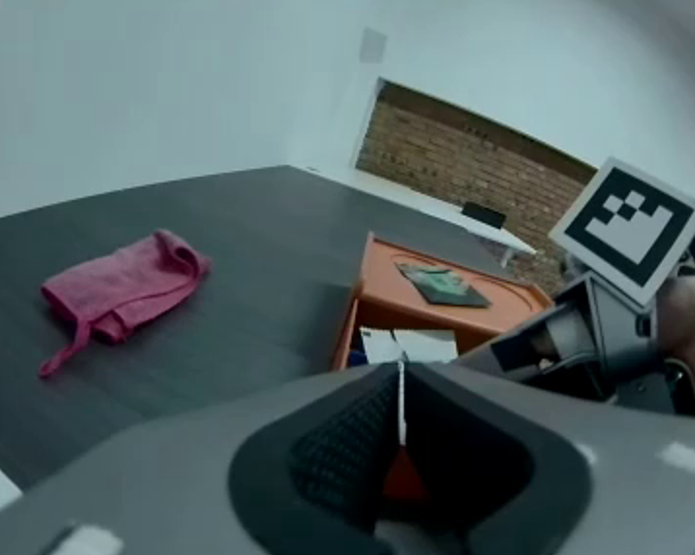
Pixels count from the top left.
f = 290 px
I'd like the distance from the camera to the point at (509, 222). -> The distance between the lens and the point at (509, 222) is 1.88 m.
I'd like the distance from the camera to the point at (404, 129). -> The distance between the lens and the point at (404, 129) is 1.73 m.
I'd like the distance from the camera to the point at (185, 189). -> The distance between the lens and the point at (185, 189) is 0.50 m.
I'd like the distance from the camera to the point at (515, 61). -> The distance between the lens and the point at (515, 61) is 1.31 m.
I'd like the distance from the camera to the point at (183, 274). -> The distance between the lens and the point at (183, 274) is 0.27 m.
